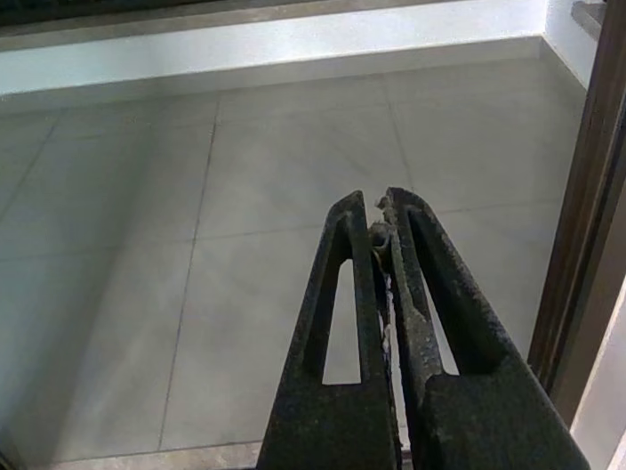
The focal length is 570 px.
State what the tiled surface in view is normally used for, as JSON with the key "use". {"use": "walking on"}
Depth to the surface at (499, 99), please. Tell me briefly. That's 1.69 metres.
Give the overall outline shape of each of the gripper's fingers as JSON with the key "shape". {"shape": "tapered"}
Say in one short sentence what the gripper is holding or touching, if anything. The gripper isn't visibly holding anything.
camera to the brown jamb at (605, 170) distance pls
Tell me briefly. I'd say 0.51 metres.
